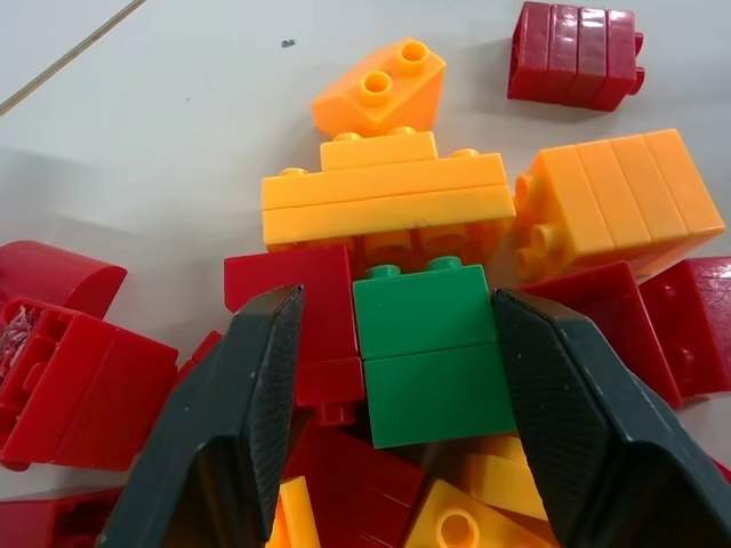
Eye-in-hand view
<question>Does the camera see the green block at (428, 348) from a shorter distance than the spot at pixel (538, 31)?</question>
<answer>Yes</answer>
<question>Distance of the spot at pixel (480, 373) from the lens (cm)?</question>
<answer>Around 9.6 centimeters.</answer>
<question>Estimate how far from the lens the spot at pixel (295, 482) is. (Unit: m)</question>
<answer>Approximately 0.095 meters.</answer>
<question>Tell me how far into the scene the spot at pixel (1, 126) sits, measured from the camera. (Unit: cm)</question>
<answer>It's 16.8 centimeters away.</answer>
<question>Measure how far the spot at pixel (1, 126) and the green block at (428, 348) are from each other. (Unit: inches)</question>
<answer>Roughly 7.1 inches in a straight line.</answer>
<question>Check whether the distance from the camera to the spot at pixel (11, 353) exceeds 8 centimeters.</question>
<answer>Yes</answer>
